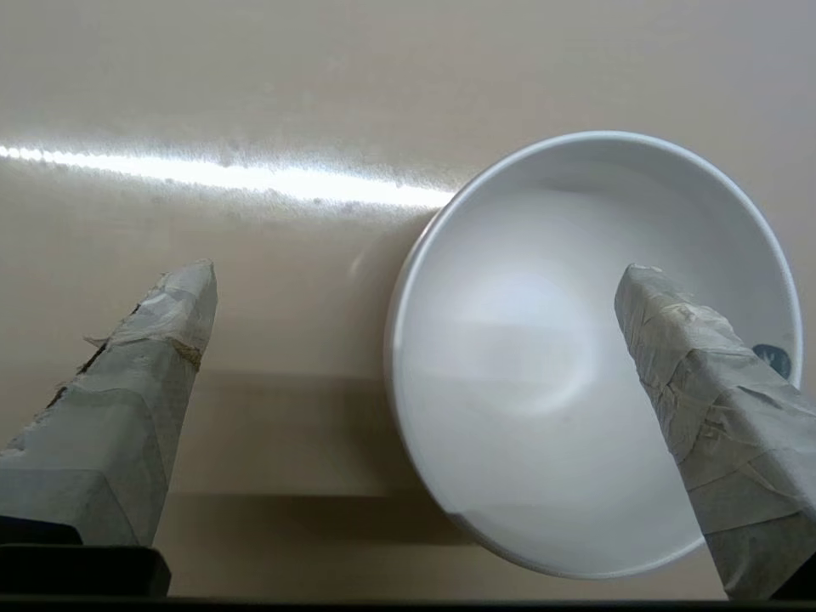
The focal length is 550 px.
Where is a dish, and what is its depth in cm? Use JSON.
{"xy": [550, 339], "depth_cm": 19.2}
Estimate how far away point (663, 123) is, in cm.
22.3
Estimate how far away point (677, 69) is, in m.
0.223
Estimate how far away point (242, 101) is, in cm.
18.4
